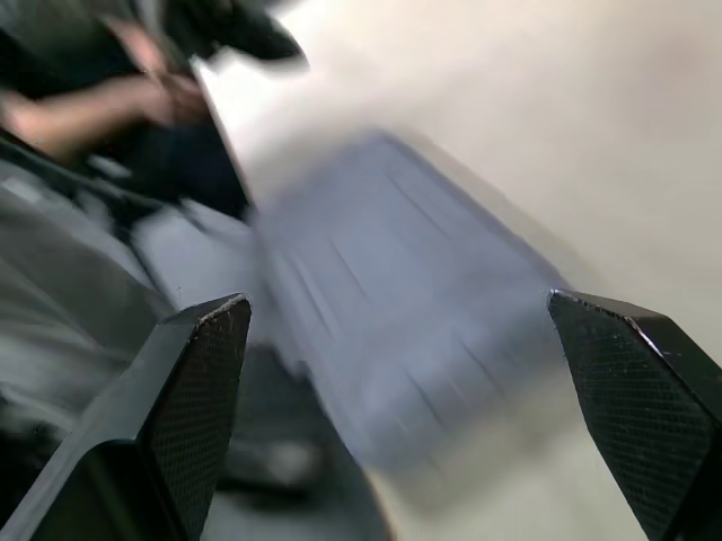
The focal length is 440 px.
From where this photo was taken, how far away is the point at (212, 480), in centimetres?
Its depth is about 7.3 centimetres.
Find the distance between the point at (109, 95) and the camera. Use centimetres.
That's 86.0 centimetres.
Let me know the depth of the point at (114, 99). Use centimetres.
86.0 centimetres or so.
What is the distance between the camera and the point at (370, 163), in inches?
Around 12.6 inches.
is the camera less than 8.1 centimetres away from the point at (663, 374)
yes
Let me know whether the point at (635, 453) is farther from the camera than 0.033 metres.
yes
